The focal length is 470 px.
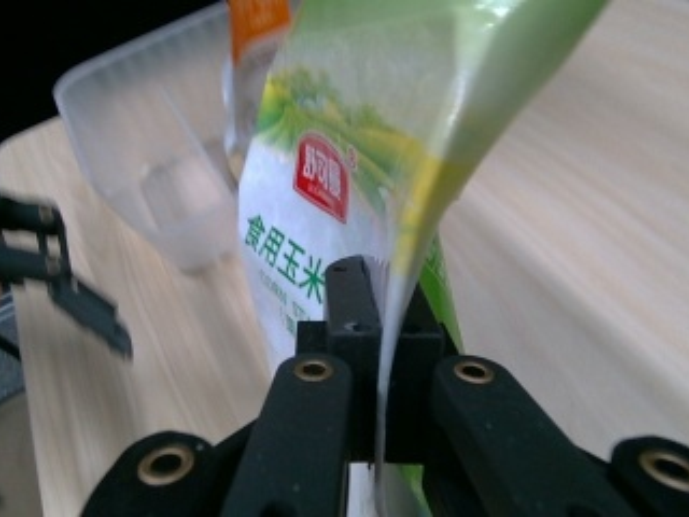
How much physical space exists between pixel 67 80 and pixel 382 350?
1.074ft

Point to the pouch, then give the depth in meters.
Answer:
[345,162], 0.116 meters

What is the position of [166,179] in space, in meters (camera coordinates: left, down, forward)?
(0.144, -0.064, 0.371)

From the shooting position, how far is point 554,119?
1.161ft

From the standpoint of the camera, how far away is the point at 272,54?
0.285m

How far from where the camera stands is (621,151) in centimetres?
32.5

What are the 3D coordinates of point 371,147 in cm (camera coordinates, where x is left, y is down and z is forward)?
(-0.5, -2.3, 9.7)

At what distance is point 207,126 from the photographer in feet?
1.256

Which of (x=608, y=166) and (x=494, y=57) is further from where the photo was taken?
(x=608, y=166)

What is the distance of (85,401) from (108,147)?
18.3 centimetres

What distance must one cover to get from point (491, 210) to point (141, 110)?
0.265 metres

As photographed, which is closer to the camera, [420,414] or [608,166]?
[420,414]

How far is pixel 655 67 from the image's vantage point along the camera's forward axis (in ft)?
1.225

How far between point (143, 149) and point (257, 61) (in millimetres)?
140

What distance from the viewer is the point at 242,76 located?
27.8cm

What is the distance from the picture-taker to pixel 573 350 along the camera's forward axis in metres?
0.247

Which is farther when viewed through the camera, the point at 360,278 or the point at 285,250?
the point at 285,250

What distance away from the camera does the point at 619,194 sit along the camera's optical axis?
30.4cm
